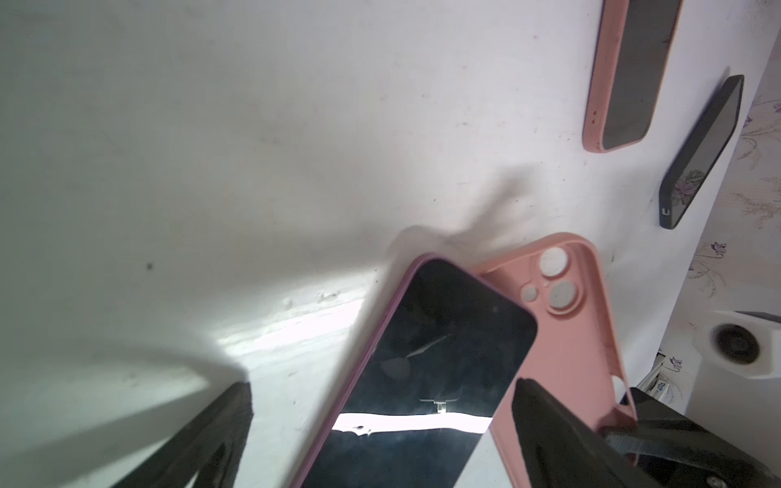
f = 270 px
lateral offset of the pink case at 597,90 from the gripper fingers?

Right: 122 mm.

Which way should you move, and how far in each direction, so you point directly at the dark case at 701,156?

Right: 331 mm, then up: 32 mm.

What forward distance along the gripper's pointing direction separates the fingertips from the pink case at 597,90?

About 114 mm.

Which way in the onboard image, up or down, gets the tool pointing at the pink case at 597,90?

Up.

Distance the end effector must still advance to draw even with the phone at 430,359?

About 26 mm.

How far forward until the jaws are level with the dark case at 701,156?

About 231 mm.

